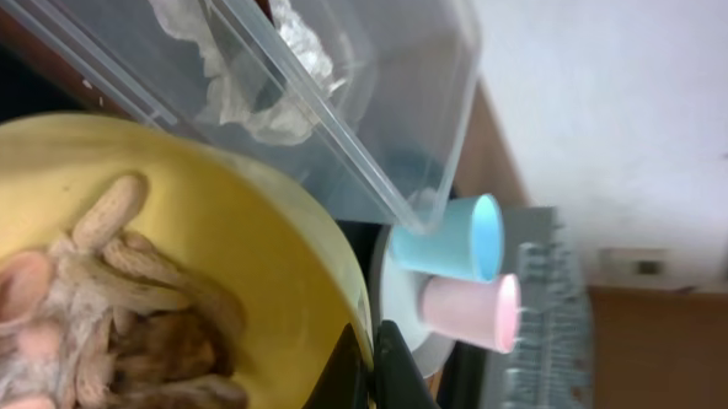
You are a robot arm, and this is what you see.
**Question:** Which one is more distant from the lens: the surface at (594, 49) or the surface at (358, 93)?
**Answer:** The surface at (594, 49).

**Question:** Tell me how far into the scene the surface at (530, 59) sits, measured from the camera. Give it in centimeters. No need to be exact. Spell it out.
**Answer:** Fifty-eight centimetres.

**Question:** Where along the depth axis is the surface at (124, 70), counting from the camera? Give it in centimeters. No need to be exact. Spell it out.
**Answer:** Nineteen centimetres.

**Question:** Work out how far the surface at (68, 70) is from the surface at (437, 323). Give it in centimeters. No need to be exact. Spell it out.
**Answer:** Thirty-six centimetres.

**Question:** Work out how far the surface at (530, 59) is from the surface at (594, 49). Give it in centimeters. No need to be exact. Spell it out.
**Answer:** Eight centimetres.

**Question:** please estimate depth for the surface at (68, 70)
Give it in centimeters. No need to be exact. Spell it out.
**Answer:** Seventeen centimetres.

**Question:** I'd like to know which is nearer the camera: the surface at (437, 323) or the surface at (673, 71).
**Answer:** The surface at (437, 323).

